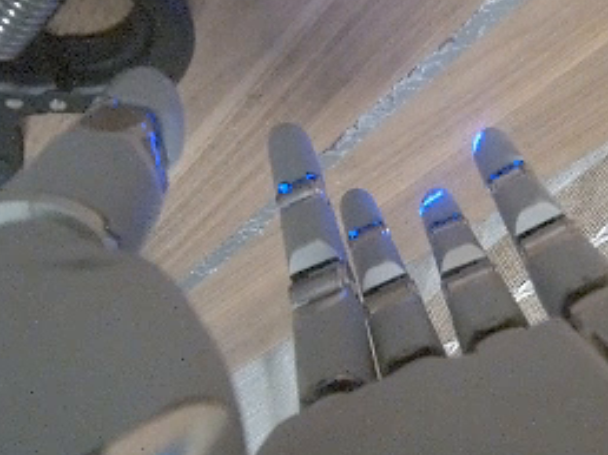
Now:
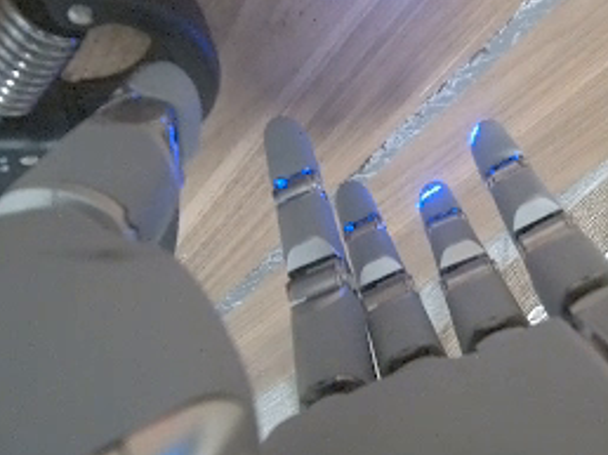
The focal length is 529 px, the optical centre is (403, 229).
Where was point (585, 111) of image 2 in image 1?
[555, 109]
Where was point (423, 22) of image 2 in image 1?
[391, 8]
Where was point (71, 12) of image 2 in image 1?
out of view
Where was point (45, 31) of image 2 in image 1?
out of view
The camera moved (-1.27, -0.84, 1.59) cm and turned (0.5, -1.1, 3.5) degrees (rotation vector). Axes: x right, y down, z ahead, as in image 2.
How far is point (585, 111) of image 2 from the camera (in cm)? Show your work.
Match in image 1: (555, 109)
Lens distortion: small, but non-square pixels can throw off triangulation
Estimated depth ≈ 34.3 cm
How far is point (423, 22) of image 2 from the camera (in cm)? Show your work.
Match in image 1: (391, 8)
Lens distortion: small, but non-square pixels can throw off triangulation
Estimated depth ≈ 19.4 cm
